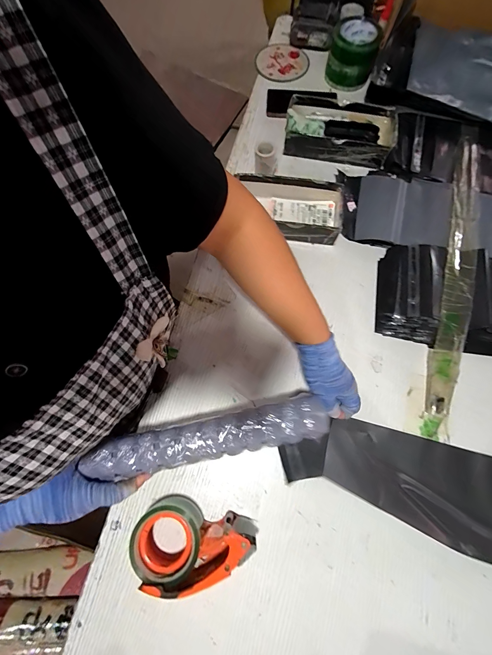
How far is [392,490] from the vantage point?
41.1cm

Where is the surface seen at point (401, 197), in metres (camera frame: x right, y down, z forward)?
(0.316, -0.265, 0.590)

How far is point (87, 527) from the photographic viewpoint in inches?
24.98

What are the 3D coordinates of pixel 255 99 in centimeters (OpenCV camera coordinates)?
(2.3, -55.1, 69.7)

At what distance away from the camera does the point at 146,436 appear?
0.380 meters

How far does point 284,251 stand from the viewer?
36.8 cm

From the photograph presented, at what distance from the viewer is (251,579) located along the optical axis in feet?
1.356

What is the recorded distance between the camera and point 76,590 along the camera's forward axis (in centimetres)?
77.4

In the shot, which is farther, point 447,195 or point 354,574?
point 447,195

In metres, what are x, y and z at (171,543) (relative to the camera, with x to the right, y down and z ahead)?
(-0.111, 0.320, 0.429)

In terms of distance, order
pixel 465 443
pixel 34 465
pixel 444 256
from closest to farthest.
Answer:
pixel 34 465, pixel 465 443, pixel 444 256

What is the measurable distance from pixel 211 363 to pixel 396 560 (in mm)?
398

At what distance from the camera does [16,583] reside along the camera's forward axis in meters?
0.736

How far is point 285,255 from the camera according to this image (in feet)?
1.210

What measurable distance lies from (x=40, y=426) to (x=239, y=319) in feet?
1.161

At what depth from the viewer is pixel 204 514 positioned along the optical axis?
1.424 feet

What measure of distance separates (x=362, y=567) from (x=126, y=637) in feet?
1.119

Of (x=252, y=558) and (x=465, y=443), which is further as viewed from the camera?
(x=465, y=443)

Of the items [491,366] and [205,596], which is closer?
[205,596]

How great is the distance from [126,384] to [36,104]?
0.700 ft

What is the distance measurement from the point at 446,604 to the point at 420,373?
0.322m

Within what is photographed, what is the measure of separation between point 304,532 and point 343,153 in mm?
697

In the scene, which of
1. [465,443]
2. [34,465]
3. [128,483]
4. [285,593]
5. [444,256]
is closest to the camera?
[34,465]
